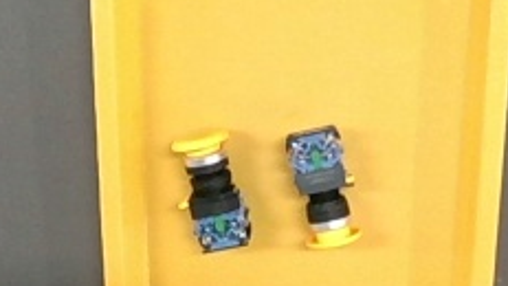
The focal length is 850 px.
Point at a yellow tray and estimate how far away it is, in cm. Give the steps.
Position in the image: (258, 36)
Opposite edges: (99, 176), (499, 182)
Apparent span = √((499 − 99)² + (182 − 176)²) = 400 px
Physical span ≈ 26.5 cm
Depth = focal length × physical span ÷ apparent span = 850 × 26.5 ÷ 400 = 56.3 cm
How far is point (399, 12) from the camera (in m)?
0.56
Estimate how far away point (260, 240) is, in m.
0.60
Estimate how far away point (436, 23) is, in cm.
55.8
